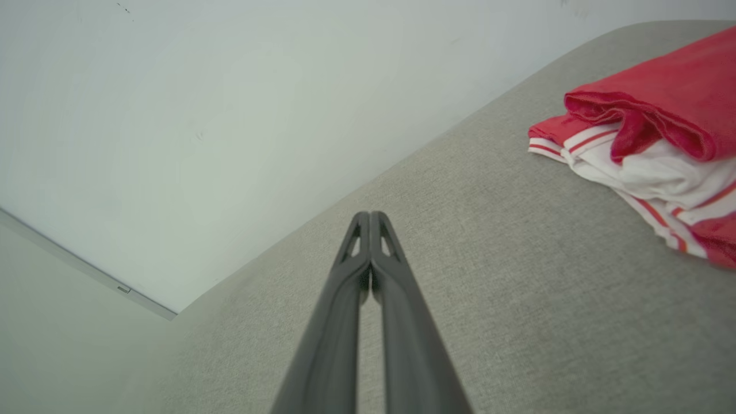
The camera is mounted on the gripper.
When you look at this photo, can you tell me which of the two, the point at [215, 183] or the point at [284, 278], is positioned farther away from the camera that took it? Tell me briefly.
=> The point at [215, 183], it's more distant.
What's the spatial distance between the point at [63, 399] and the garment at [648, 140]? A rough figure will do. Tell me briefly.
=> 49 inches
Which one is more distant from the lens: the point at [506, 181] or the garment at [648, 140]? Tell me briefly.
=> The point at [506, 181].
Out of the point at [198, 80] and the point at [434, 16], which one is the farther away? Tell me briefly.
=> The point at [198, 80] sits farther back.
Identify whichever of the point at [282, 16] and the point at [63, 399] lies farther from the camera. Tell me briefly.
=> The point at [63, 399] is more distant.
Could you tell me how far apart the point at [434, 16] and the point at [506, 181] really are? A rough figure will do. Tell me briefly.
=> It's about 16 inches.
